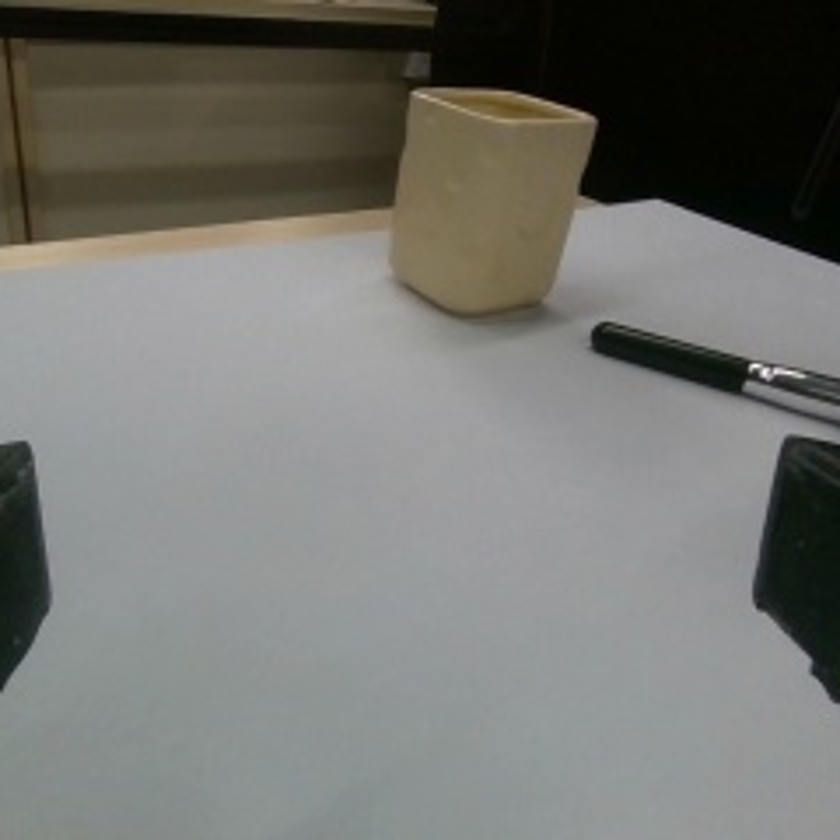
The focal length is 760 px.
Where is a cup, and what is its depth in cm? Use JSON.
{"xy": [498, 148], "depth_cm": 37.6}
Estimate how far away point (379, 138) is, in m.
1.837
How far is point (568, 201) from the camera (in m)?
0.417
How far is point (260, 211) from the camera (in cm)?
176.0
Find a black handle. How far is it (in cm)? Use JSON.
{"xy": [663, 355], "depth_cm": 39.2}
